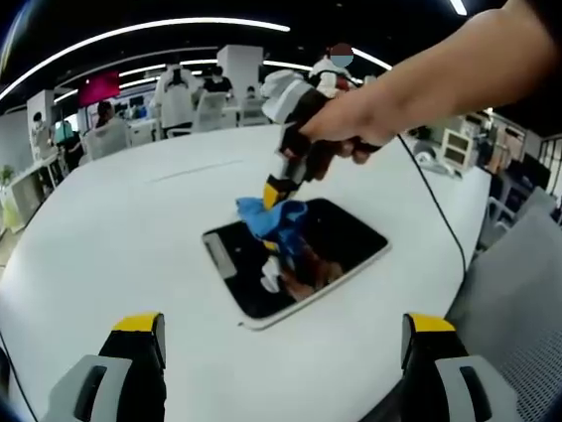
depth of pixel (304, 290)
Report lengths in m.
About 0.211 metres.
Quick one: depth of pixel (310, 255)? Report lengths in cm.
About 25.8 centimetres.
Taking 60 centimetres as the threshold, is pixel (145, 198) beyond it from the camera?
Nope.
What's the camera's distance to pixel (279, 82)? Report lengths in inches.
About 9.1 inches.
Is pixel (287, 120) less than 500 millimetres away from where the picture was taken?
Yep.
